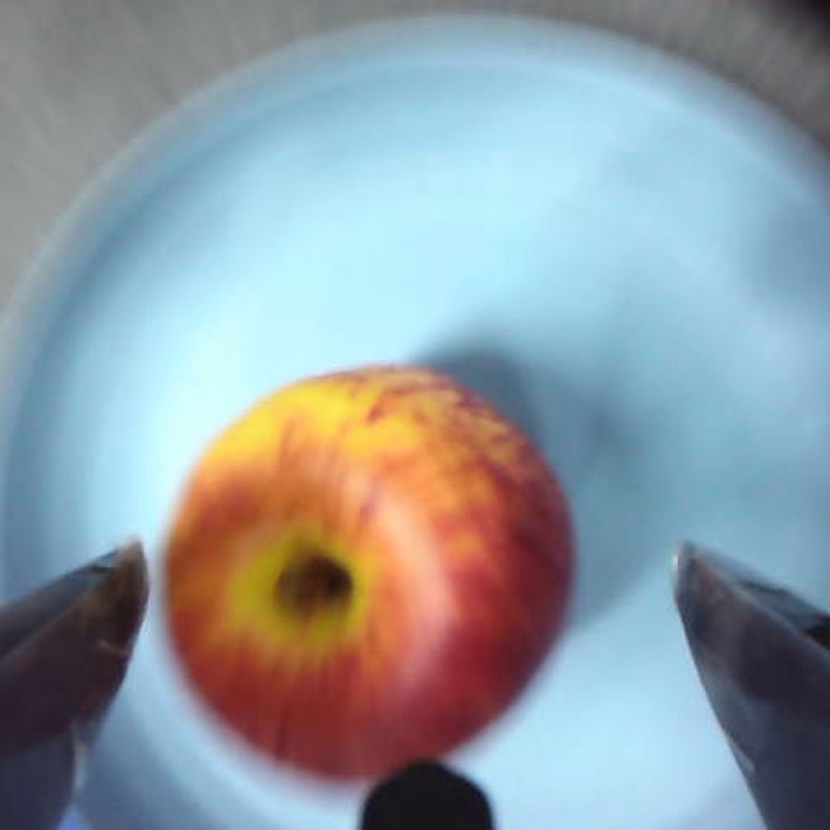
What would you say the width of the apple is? Roughly 5.8 centimeters.
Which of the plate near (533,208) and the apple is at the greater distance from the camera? Farther: the plate
